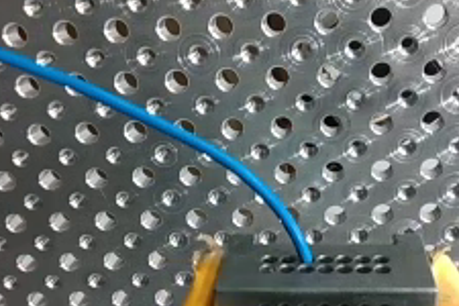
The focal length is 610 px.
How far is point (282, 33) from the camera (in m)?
0.233
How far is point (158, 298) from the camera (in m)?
0.286
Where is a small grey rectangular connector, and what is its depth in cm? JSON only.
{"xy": [355, 294], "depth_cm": 11.9}
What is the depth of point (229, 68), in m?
0.239
